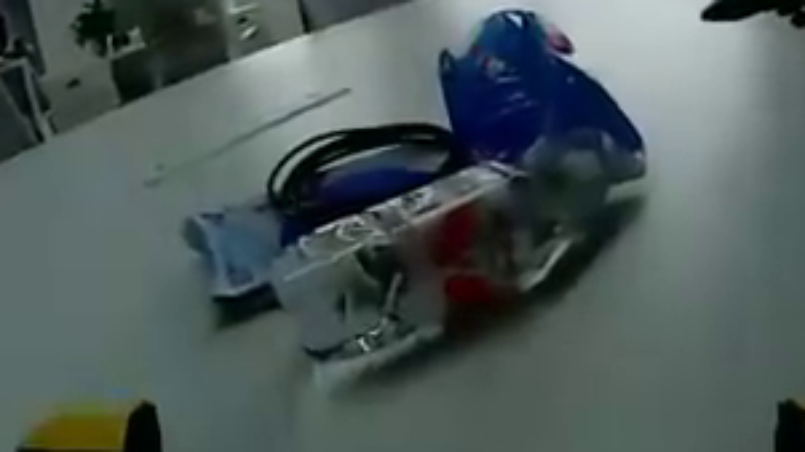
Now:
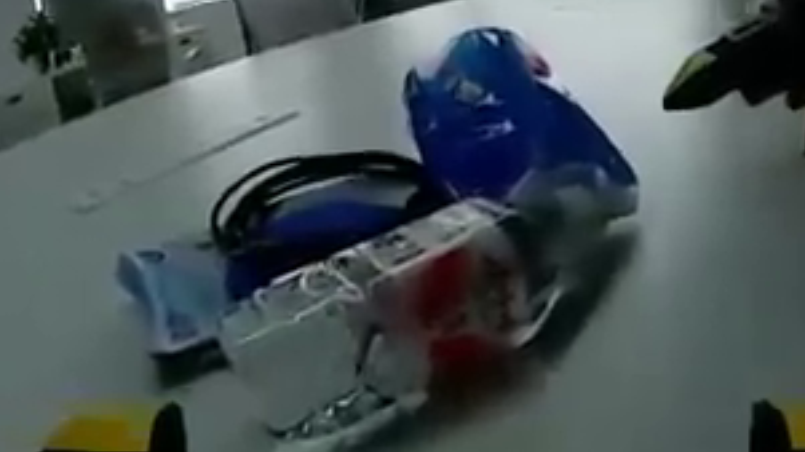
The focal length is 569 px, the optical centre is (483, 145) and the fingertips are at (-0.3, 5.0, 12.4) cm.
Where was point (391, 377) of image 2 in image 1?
[412, 310]
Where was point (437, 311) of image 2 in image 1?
[449, 255]
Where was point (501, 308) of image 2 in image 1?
[506, 254]
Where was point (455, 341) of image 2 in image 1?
[465, 281]
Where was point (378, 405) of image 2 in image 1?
[402, 333]
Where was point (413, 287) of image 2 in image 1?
[430, 235]
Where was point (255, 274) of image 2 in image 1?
[304, 228]
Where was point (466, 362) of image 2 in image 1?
[477, 300]
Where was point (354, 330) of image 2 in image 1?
[380, 270]
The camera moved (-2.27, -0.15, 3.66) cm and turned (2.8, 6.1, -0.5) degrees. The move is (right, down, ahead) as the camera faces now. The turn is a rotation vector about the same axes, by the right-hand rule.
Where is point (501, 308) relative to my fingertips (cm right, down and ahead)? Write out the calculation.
In image 1: (506, 254)
Lens distortion: small
Without the rotation = (506, 254) rotated by (-2.8, -6.1, 0.5) degrees = (444, 283)
Shift in x = 444 - 501 = -57 px
Pixels from centre = 444 - 483 = -39 px
Depth = (focal length × move right - pixels from centre × move ahead) / shift = (569 × (-2.27) - (-39) × 3.66) / (-57) = (-1291.63 - (-142.74)) / (-57) = -1148.89 / (-57) = 20.2 cm
Right of the camera ≈ 0.6 cm
Down from the camera ≈ 6.0 cm
Offset = (right, down, depth) - fingertips = (0.6, 6.0, 20.2) - (-0.3, 5.0, 12.4) = (0.9, 1.0, 7.8) cm
Between the fingers? no
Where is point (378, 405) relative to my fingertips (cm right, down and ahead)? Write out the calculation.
In image 1: (402, 333)
Lens distortion: too large to triangulate
Depth by eye ≈ 18.8 cm
Right of the camera ≈ -3.8 cm
Down from the camera ≈ 9.4 cm
Offset = (right, down, depth) - fingertips = (-3.8, 9.4, 18.8) - (-0.3, 5.0, 12.4) = (-3.5, 4.4, 6.4) cm
Between the fingers? no
